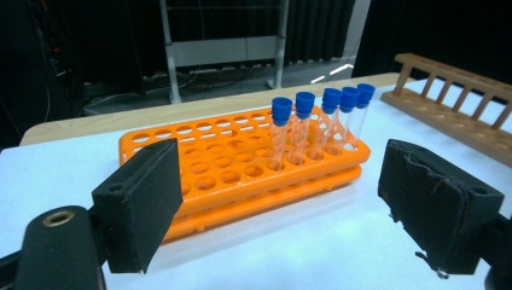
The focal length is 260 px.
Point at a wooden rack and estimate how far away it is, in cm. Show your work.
Position in the image: (484, 135)
Opposite edges: (446, 133), (466, 71)
Apparent size = √((466 − 446)² + (133 − 71)²) = 65 px
Real size ≈ 9.3 cm
Depth = focal length × real size / apparent size = 260 × 9.3 / 65 = 37.2 cm
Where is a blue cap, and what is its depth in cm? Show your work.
Position in the image: (281, 103)
Opposite edges: (281, 97), (281, 126)
Apparent size = 126 − 97 = 29 px
Real size ≈ 2.5 cm
Depth = focal length × real size / apparent size = 260 × 2.5 / 29 = 22.4 cm
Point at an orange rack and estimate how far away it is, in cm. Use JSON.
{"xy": [232, 189], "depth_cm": 22.3}
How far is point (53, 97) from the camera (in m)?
1.206
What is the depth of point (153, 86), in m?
1.976
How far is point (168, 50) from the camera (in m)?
1.548
